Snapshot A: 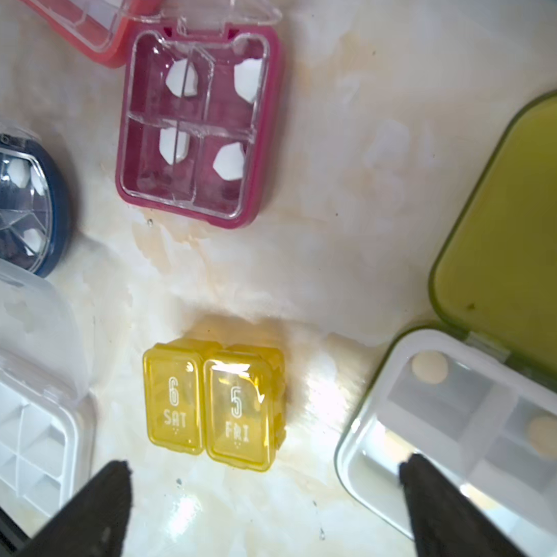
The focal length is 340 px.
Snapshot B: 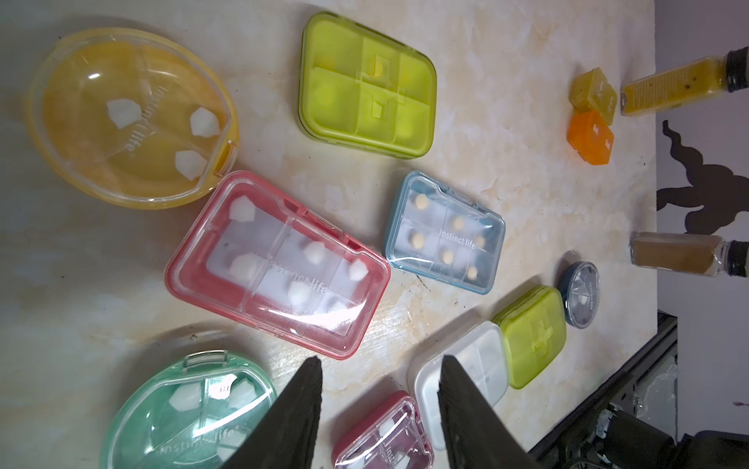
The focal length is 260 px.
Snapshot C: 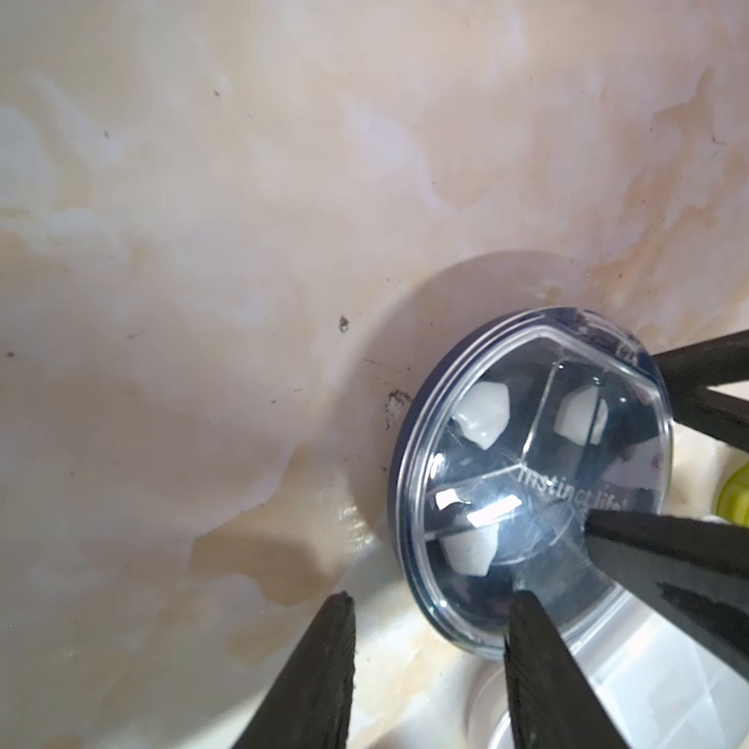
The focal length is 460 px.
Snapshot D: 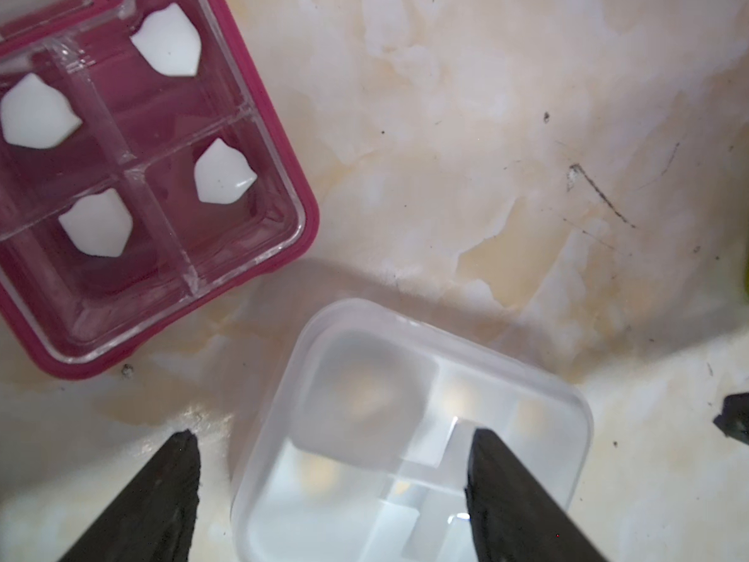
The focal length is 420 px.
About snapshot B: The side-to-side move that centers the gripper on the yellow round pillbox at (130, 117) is 11.6cm to the left.
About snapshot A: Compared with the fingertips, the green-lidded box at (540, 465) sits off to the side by 8.9cm to the right.
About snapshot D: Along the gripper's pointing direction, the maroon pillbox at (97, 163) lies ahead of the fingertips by 2.5cm.
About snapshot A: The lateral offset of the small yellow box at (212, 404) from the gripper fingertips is 2.4cm to the left.
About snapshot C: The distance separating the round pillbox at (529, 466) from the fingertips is 4.0cm.
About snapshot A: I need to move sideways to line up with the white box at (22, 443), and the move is 14.3cm to the left.
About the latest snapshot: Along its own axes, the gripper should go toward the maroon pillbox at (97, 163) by 5.0cm to the left and 5.7cm up.
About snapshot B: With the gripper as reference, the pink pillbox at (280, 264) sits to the left.
